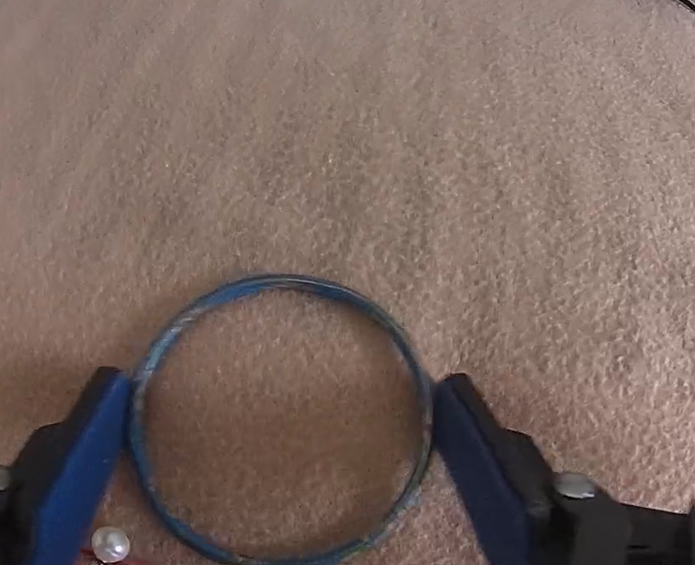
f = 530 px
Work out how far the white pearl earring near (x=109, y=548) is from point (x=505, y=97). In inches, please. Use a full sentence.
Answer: The estimated distance from point (x=505, y=97) to the white pearl earring near (x=109, y=548) is 6.9 inches.
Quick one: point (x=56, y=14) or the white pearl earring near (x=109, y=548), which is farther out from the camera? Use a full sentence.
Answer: Between point (x=56, y=14) and the white pearl earring near (x=109, y=548), the one that lies farther from the camera is point (x=56, y=14).
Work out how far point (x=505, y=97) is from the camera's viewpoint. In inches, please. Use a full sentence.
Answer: Point (x=505, y=97) sits 6.6 inches from the camera.
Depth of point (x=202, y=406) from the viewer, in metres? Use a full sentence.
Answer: The depth of point (x=202, y=406) is 0.114 metres.
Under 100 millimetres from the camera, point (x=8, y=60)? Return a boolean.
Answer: false
